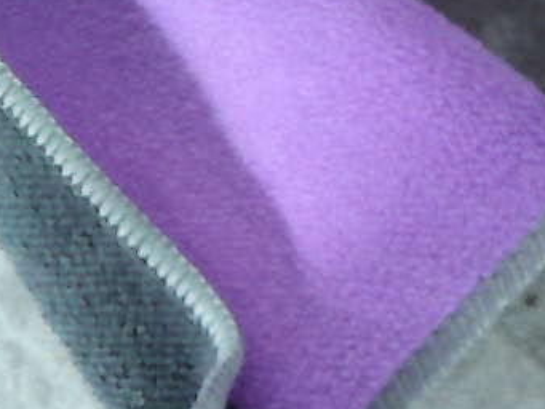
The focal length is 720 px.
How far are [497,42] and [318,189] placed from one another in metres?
0.04

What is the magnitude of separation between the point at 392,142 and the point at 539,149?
2.7cm

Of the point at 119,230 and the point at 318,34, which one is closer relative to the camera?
the point at 119,230

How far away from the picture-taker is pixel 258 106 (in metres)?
0.16

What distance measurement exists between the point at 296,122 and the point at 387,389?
2.29 inches

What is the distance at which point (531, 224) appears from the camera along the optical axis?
13.6cm

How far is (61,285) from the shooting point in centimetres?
16.7

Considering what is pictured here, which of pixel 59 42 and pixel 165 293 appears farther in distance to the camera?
pixel 59 42

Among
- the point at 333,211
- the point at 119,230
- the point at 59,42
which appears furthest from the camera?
the point at 59,42

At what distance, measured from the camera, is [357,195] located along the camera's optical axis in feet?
0.47

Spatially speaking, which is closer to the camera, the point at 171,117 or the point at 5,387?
the point at 171,117

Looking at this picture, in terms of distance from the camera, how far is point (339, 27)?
156 mm

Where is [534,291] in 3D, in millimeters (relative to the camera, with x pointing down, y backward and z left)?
(18, -156, -54)

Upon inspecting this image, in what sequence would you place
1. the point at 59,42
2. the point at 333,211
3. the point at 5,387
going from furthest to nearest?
1. the point at 5,387
2. the point at 59,42
3. the point at 333,211

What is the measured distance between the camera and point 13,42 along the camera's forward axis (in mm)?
174

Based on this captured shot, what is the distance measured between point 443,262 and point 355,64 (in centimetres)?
4.6

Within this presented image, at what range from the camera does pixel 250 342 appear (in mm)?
132

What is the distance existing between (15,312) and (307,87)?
15.4 centimetres

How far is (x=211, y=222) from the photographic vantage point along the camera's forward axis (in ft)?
0.48

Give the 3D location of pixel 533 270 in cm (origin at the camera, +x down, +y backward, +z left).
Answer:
(1.2, -13.3, -4.6)

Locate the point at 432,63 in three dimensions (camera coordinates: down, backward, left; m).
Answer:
(-0.028, -0.150, -0.031)

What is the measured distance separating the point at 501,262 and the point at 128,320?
0.237ft

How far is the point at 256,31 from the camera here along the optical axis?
16.1 cm
